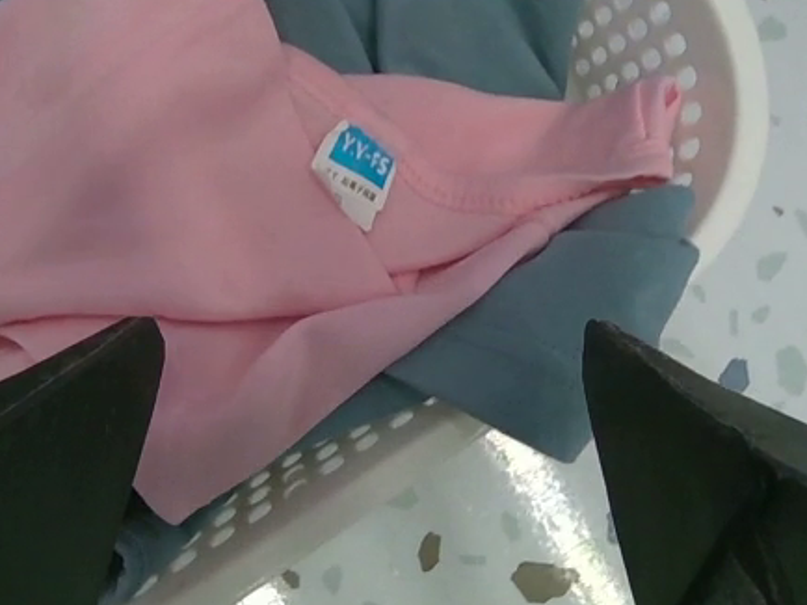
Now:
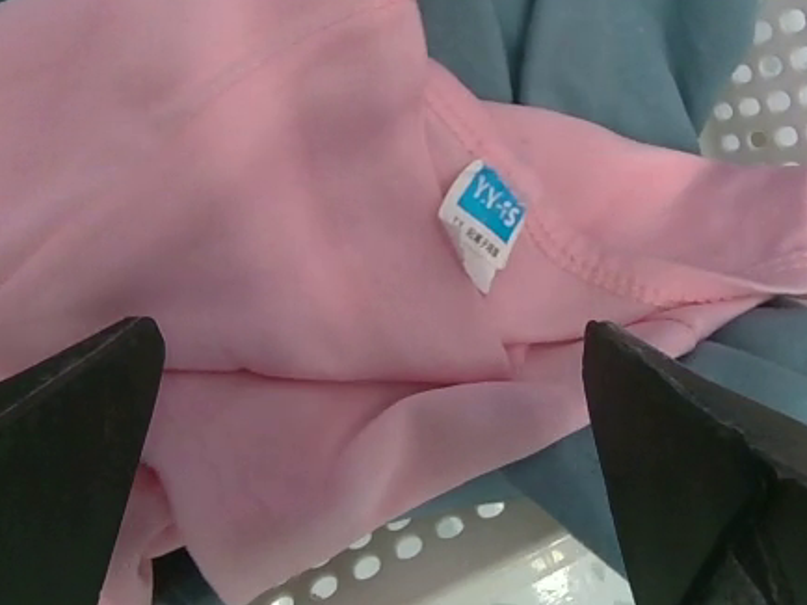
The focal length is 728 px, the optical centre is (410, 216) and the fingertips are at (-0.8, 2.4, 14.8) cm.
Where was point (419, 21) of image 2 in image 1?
[265, 9]
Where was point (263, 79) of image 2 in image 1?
[136, 71]
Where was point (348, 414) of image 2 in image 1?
[255, 347]
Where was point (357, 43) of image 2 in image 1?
[215, 33]
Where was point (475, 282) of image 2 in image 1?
[354, 221]
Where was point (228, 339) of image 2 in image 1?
[134, 290]
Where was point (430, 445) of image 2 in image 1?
[326, 359]
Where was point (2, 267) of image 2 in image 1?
out of view
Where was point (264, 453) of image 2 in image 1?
[178, 381]
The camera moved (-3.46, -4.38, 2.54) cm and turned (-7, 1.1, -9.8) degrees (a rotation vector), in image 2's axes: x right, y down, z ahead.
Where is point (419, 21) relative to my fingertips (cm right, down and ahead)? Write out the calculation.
Same point in image 1: (265, 9)
Lens distortion: small
Corrected for the turn = (265, 9) rotated by (7, -1.1, 9.8) degrees = (291, -116)
Shift in y = -116 − 21 = -137 px
Pixels from centre = -116 − 216 = -332 px
Depth = (focal length × move down − pixels from centre × move ahead) ÷ shift = (728 × (-4.38) − (-332) × 2.54) ÷ (-137) = (-3188.64 − (-843.28)) ÷ (-137) = -2345.36 ÷ (-137) = 17.1 cm
Right of the camera = (x − centre x) × depth ÷ focal length = (419 − 410) × 17.1 ÷ 728 = 0.2 cm
Down from the camera = (y − centre y) × depth ÷ focal length = (21 − 216) × 17.1 ÷ 728 = -4.6 cm
Offset = (right, down, depth) − fingertips = (0.2, -4.6, 17.1) − (-0.8, 2.4, 14.8) = (1.0, -7.0, 2.3) cm
Between the fingers? no
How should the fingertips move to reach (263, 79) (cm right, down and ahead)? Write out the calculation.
Same point in image 1: (136, 71)
Lens distortion: small
Corrected for the turn = (136, 71) rotated by (7, -1.1, 9.8) degrees = (147, -74)
Shift in y = -74 − 79 = -153 px
Pixels from centre = -74 − 216 = -290 px
Depth = (focal length × move down − pixels from centre × move ahead) ÷ shift = (728 × (-4.38) − (-290) × 2.54) ÷ (-153) = (-3188.64 − (-736.6)) ÷ (-153) = -2452.04 ÷ (-153) = 16.0 cm
Right of the camera = (x − centre x) × depth ÷ focal length = (263 − 410) × 16.0 ÷ 728 = -3.2 cm
Down from the camera = (y − centre y) × depth ÷ focal length = (79 − 216) × 16.0 ÷ 728 = -3.0 cm
Offset = (right, down, depth) − fingertips = (-3.2, -3.0, 16.0) − (-0.8, 2.4, 14.8) = (-2.4, -5.4, 1.2) cm
Between the fingers? no
